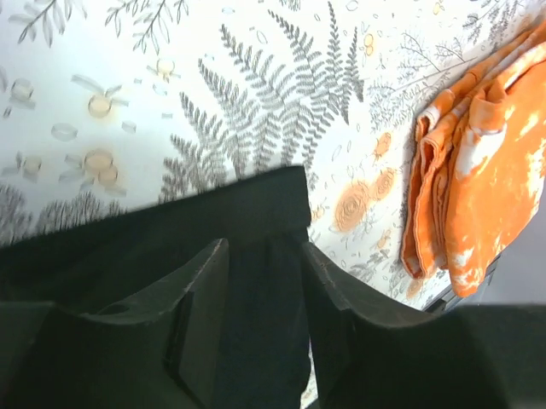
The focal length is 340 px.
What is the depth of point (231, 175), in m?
0.19
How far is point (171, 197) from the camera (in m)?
0.17
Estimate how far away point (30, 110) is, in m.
0.12
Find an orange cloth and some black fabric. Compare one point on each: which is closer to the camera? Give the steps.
Orange cloth: at (476, 178), depth ~ 27.6 cm
Black fabric: at (86, 267), depth ~ 15.2 cm
Compare the depths: 15.2 < 27.6
Closer to the camera: black fabric
